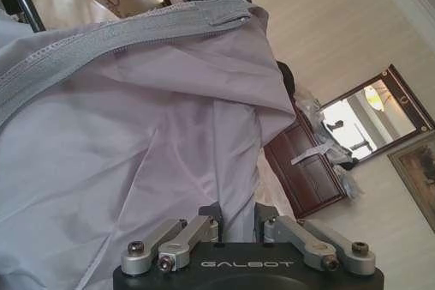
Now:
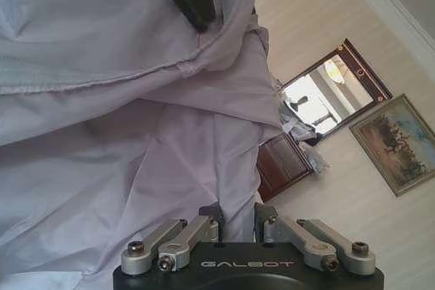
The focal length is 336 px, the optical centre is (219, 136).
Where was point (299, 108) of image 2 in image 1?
[334, 132]
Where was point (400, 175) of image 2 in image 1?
out of view
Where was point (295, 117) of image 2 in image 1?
[332, 139]
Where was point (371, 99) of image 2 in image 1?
[413, 129]
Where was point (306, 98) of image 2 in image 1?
[341, 122]
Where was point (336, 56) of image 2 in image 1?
[379, 81]
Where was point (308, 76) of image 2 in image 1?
[346, 101]
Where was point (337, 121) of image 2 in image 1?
[373, 149]
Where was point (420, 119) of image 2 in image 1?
out of view
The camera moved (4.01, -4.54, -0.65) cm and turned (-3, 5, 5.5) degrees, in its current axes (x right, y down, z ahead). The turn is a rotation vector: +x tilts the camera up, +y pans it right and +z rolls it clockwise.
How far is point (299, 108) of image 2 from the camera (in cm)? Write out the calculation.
In image 1: (334, 132)
Lens distortion: small
Without the rotation = (334, 132) rotated by (3, -5, -5.5) degrees = (301, 105)
Parallax in y = 105 − 108 = -3 px, too small to triangulate
Depth by eye ≈ 354.8 cm
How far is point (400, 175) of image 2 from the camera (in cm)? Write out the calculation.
In image 1: out of view, so can't triangulate
Depth by eye ≈ 324.2 cm
